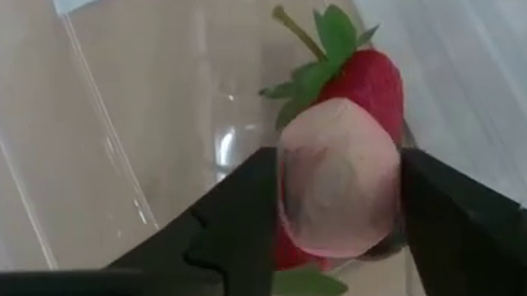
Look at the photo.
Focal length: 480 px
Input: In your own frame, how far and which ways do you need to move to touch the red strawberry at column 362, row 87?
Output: Right by 0.1 in, then up by 0.5 in, then forward by 0.7 in
